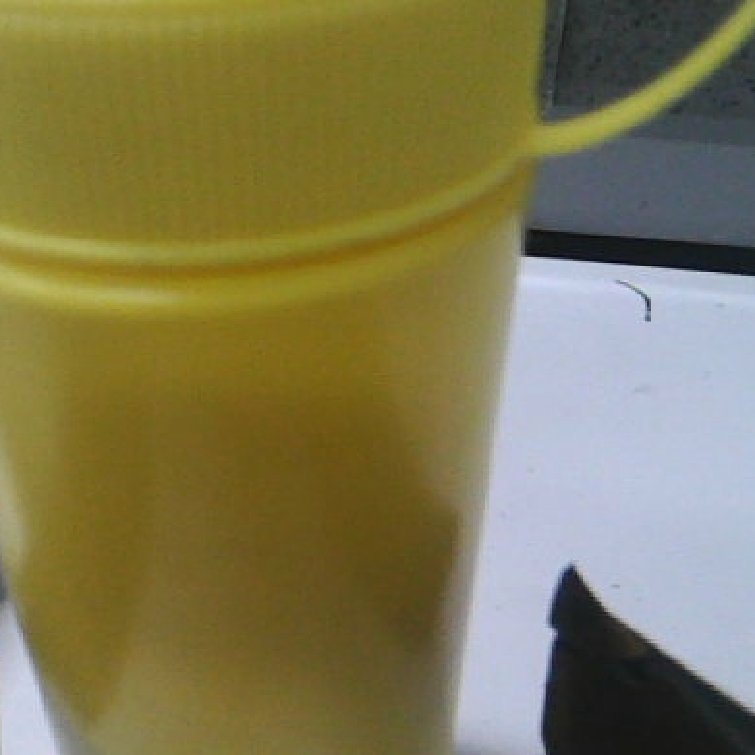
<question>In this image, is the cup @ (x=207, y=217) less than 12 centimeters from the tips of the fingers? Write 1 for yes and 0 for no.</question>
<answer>1</answer>
